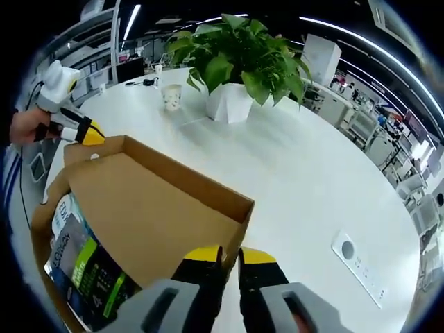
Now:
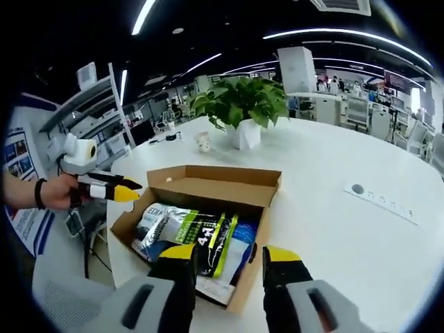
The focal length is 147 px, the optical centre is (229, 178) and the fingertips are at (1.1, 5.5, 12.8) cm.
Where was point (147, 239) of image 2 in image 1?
[52, 259]
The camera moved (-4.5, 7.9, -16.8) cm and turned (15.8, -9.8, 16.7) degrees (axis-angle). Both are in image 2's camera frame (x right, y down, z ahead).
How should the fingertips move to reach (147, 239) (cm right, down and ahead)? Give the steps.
Same point in image 1: (52, 259)
Lens distortion: too large to triangulate
Depth by eye: about 21.7 cm
Right of the camera: about -14.8 cm
Down from the camera: about 10.9 cm
Offset = (right, down, depth) - fingertips = (-14.8, 10.9, 21.7) - (1.1, 5.5, 12.8) = (-15.9, 5.4, 8.9) cm
Would closing now pinch that exact spot? no
